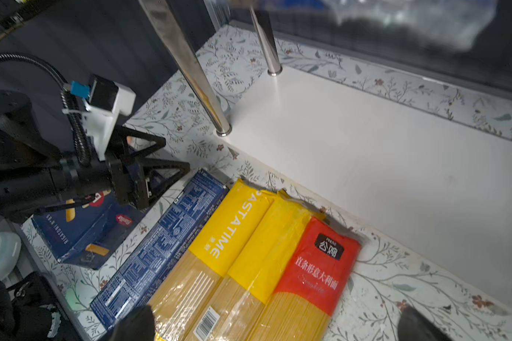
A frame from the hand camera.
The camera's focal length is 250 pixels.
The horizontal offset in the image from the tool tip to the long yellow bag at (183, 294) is 144 mm left.
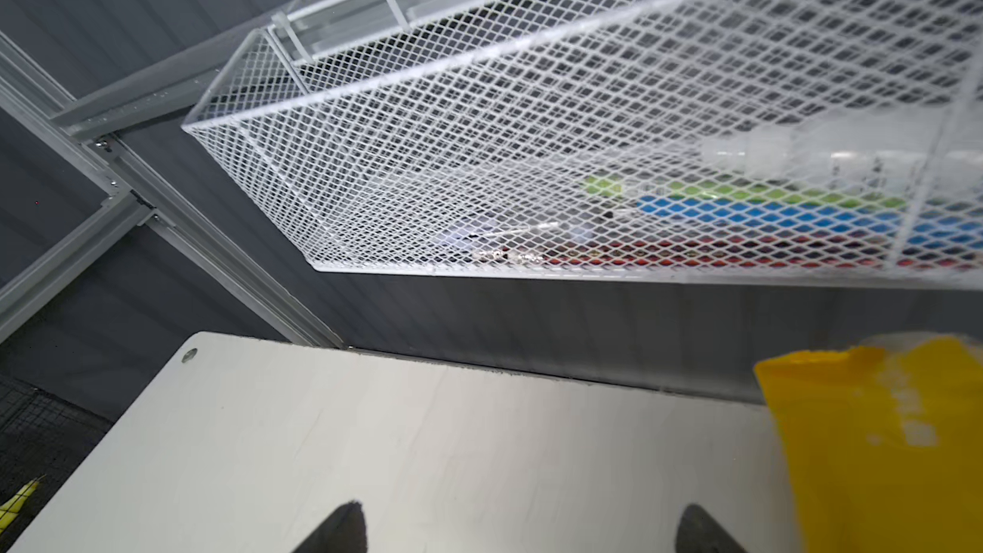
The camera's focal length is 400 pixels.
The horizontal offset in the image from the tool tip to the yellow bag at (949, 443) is 88 mm right.
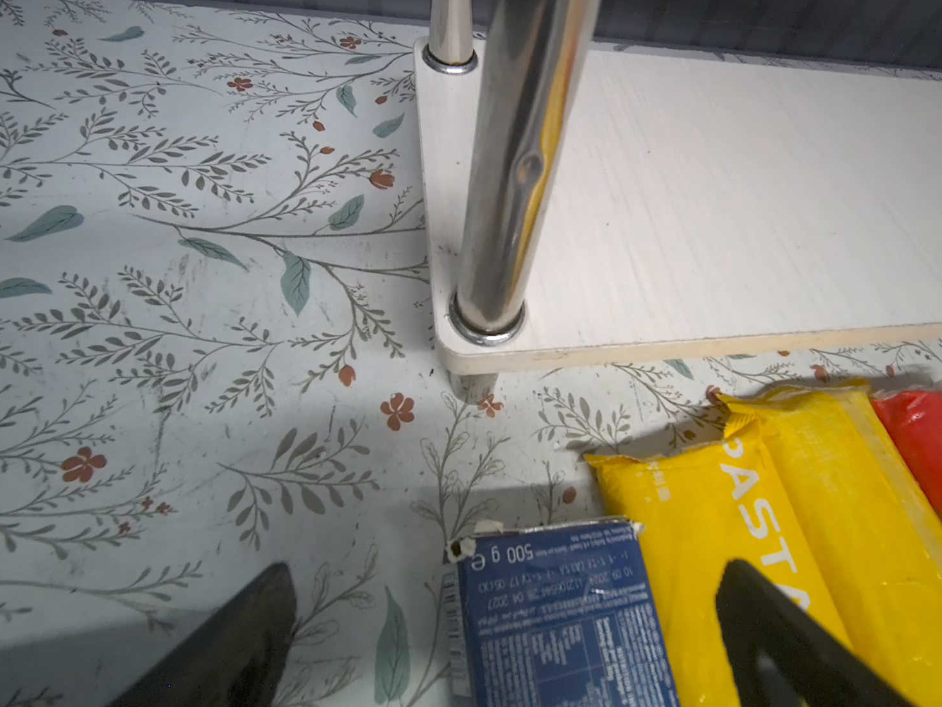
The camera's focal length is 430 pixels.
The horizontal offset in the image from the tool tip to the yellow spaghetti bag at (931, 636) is 170 mm right.
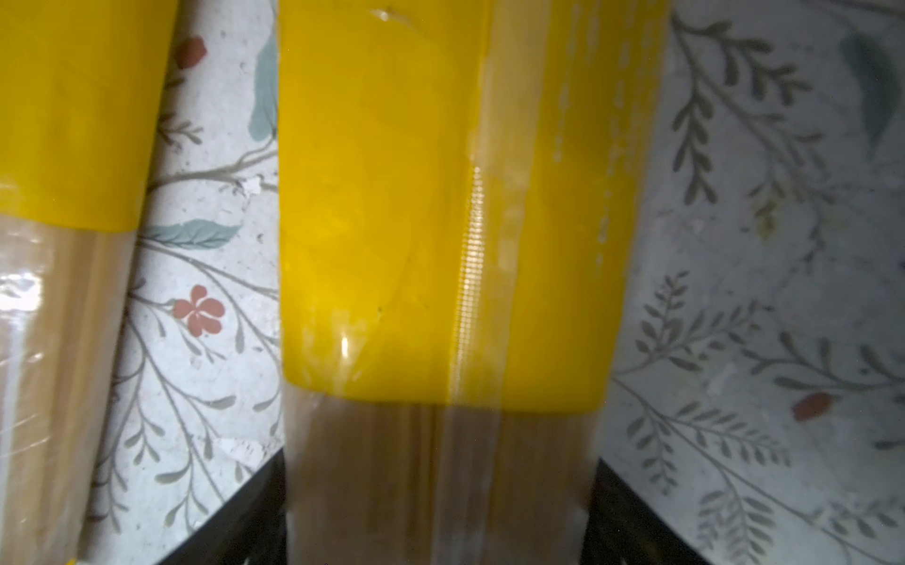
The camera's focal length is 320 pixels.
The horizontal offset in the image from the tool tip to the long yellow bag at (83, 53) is 77 mm left.
